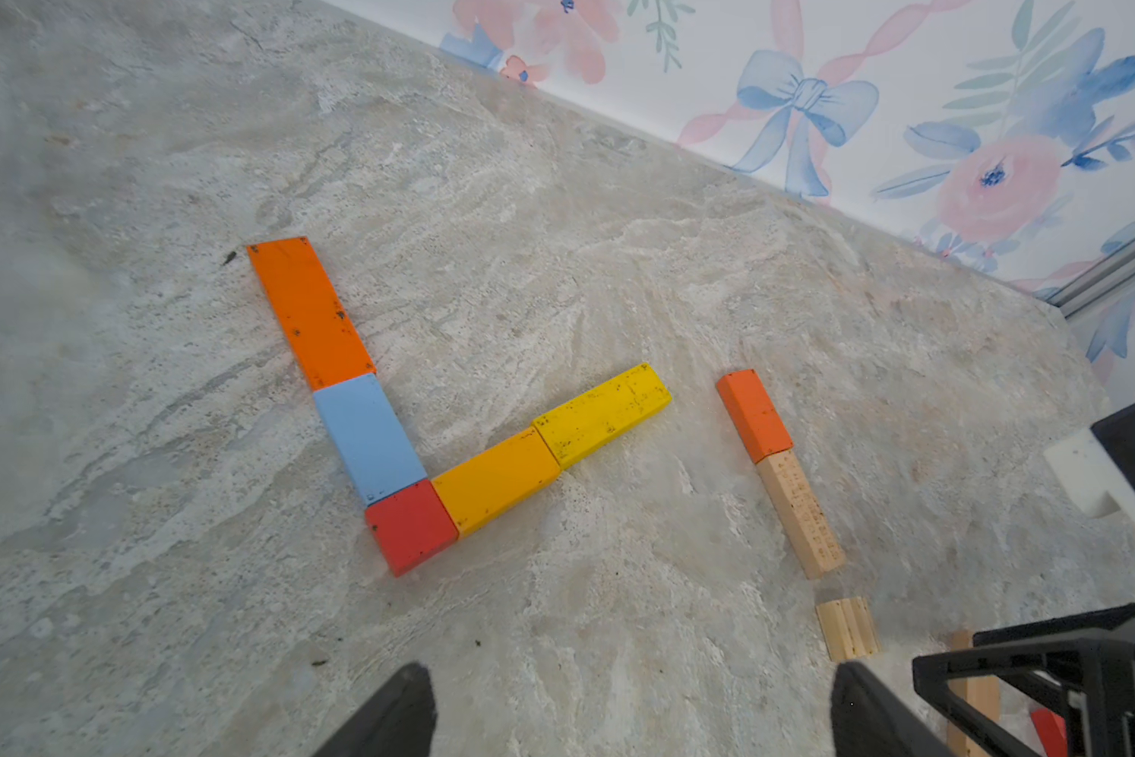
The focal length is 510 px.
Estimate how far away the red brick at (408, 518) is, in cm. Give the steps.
Actual span ~ 3.1 cm
Endpoints: (396, 493), (428, 557)
Span in pixels = sqrt((428 - 396)**2 + (557 - 493)**2) = 72 px
Distance from the camera = focal length * actual span / span in pixels = 510 * 3.1 / 72 = 22.0 cm
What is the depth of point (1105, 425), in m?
0.207
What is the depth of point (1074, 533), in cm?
46.0
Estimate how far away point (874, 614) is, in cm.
32.9
